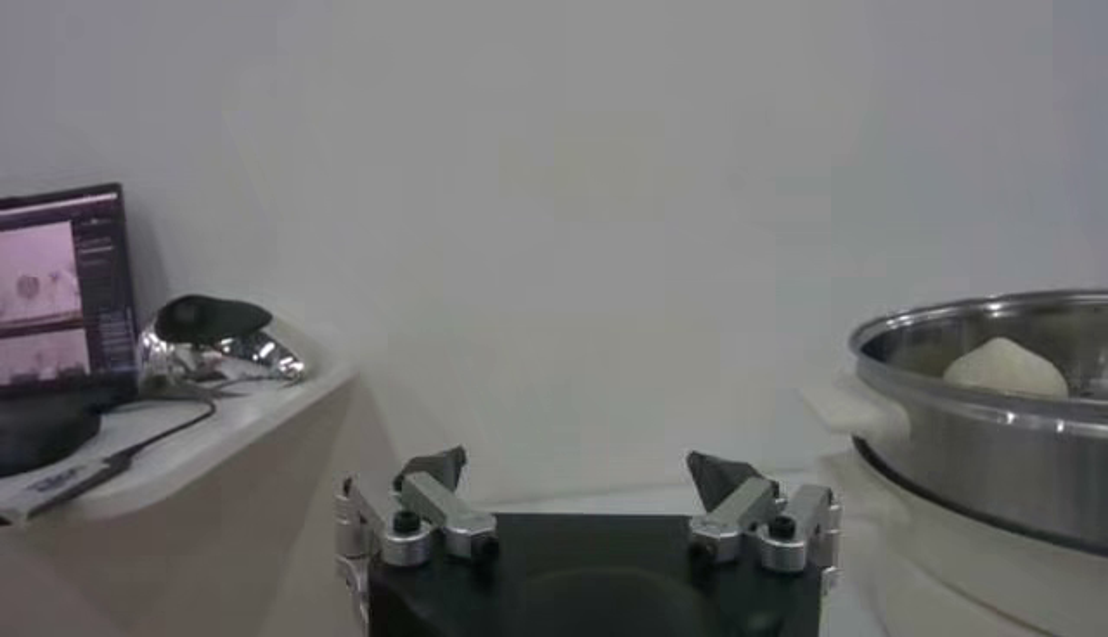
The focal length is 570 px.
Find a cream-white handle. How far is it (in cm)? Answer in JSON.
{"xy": [856, 412], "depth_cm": 35.3}
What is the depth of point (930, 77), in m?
0.618
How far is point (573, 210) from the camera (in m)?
0.663
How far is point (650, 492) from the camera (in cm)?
69.9
